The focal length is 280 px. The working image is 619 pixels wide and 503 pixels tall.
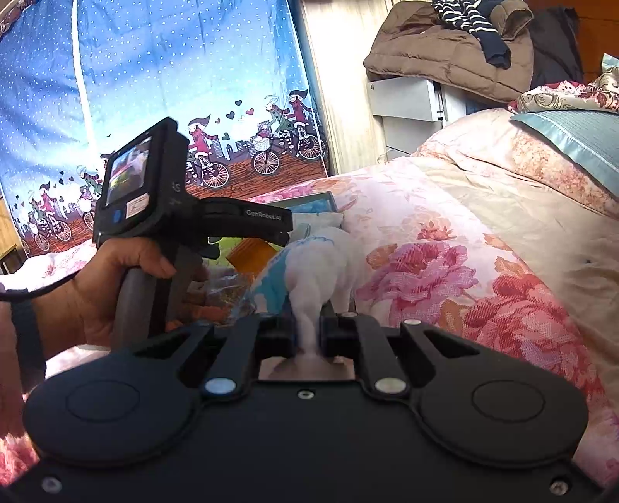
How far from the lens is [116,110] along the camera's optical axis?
843mm

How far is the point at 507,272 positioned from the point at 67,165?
139.6 centimetres

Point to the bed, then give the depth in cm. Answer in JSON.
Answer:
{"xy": [483, 251], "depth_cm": 25.7}

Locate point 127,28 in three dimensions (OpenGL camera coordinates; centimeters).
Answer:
(-67.9, 78.2, -70.9)

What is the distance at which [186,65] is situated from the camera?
850 millimetres

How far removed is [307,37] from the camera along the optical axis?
904 mm

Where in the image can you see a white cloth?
(321,271)

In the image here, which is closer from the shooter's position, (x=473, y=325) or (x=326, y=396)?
(x=326, y=396)

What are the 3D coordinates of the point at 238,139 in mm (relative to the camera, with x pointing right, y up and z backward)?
(-255, 358, -1014)

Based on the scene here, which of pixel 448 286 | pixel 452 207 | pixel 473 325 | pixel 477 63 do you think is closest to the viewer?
pixel 473 325

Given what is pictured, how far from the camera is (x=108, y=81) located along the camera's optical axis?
0.784 metres

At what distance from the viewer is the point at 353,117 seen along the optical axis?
41.68 inches

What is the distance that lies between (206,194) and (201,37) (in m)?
0.614

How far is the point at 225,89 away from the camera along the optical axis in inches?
36.47

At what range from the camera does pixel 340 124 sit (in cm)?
106.7

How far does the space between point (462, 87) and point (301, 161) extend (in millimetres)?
691

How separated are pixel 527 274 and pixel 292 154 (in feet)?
3.247

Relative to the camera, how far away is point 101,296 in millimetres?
189

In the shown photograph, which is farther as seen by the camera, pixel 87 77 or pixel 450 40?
pixel 87 77
